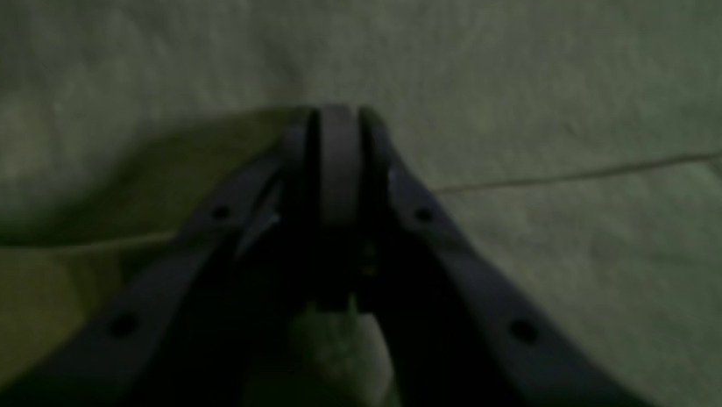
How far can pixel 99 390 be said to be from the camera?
53 mm

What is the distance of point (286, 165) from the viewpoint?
0.321 feet

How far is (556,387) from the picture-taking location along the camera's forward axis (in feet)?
0.194

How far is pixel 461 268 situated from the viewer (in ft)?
0.247

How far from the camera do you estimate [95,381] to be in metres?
0.054

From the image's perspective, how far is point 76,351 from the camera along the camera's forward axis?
57 mm

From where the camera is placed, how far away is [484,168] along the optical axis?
13.3cm

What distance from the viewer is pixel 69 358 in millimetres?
56
